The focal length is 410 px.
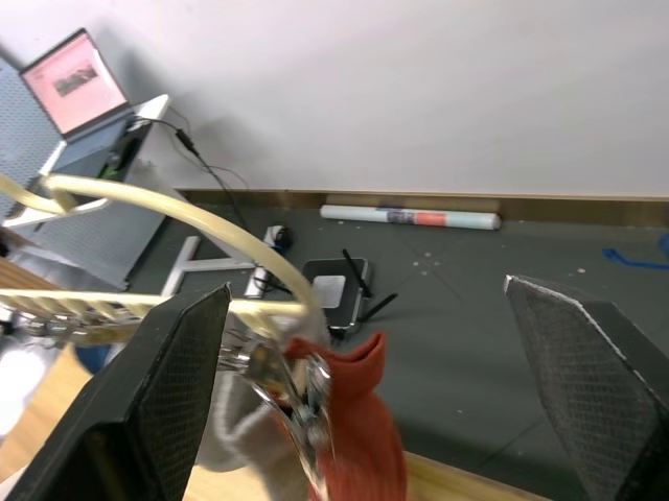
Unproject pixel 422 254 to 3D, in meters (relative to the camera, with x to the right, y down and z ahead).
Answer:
(0.249, 0.016, 1.157)

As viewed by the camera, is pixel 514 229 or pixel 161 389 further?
pixel 514 229

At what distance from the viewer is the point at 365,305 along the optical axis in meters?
1.138

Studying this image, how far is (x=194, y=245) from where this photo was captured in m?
1.673

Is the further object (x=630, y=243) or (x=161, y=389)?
(x=630, y=243)

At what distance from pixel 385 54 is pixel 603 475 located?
86.9cm

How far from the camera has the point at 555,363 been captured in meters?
0.083

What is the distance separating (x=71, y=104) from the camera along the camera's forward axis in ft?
3.775

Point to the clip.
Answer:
[287, 385]

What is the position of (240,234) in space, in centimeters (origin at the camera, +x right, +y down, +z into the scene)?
(-3.2, -0.5, 14.2)

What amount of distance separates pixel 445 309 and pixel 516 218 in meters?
0.312

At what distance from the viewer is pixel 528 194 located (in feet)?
3.298

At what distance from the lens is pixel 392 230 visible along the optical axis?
1.254m

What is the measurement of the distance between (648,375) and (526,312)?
0.035m

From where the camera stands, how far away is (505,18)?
682mm

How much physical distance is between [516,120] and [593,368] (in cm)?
88.7

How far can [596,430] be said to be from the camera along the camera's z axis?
0.071 meters

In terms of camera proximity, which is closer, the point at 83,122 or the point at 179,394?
the point at 179,394
